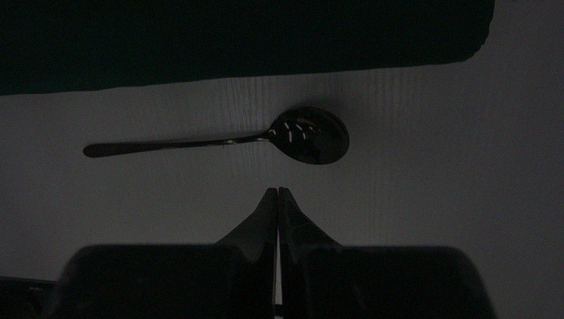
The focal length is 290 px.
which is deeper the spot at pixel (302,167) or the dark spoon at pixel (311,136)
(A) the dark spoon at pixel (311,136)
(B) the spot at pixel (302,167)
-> B
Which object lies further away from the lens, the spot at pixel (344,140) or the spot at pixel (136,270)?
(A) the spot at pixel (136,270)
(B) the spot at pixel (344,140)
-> B
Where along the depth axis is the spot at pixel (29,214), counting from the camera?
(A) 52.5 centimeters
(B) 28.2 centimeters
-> B
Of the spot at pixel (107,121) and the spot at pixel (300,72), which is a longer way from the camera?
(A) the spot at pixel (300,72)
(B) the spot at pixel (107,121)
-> B
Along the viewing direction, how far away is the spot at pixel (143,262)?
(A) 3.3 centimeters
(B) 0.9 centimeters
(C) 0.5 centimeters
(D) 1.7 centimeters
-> A
